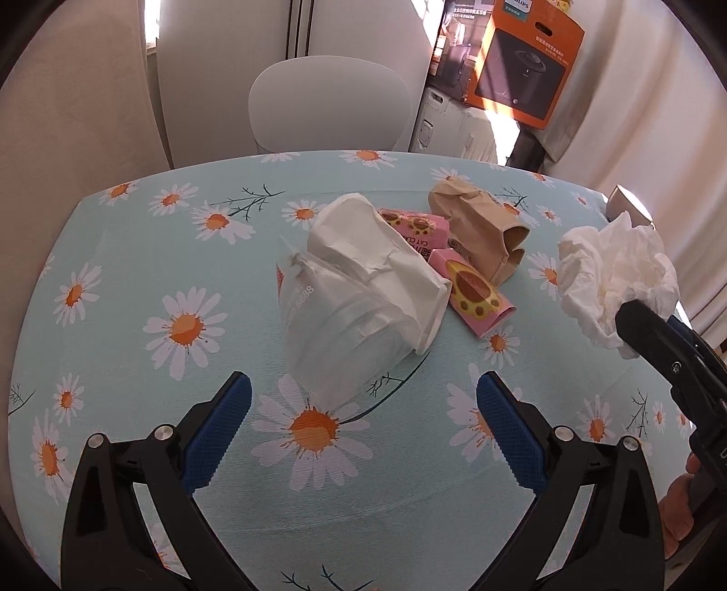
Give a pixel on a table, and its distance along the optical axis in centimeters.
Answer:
[136,273], 16.3 centimeters

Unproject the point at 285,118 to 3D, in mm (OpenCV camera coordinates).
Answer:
(-181, -415, 543)

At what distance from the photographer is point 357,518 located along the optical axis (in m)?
0.104

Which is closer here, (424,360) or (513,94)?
(424,360)

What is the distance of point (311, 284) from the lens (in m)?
0.114

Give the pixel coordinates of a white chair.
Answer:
(330, 105)

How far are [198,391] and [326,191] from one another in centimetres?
19.6

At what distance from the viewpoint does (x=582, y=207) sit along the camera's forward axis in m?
0.352

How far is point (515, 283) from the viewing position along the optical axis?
0.211 metres

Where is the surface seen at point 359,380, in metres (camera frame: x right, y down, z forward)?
(-0.002, 0.037, 0.120)

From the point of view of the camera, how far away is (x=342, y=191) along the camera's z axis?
9.71 inches

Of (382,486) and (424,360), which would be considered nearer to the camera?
(382,486)

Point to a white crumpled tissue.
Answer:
(614, 277)

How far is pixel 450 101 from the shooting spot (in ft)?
2.545

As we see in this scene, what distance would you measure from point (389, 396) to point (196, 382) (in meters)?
0.108

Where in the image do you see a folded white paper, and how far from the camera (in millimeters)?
(377, 255), 154 millimeters

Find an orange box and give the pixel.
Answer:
(527,68)

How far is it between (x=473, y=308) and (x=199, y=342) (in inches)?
6.58

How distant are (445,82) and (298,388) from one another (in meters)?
1.057

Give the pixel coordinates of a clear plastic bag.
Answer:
(336, 328)

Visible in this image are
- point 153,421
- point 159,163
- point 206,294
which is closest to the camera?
point 153,421

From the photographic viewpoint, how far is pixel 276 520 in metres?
0.098

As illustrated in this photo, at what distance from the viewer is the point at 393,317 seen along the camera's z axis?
0.361 feet
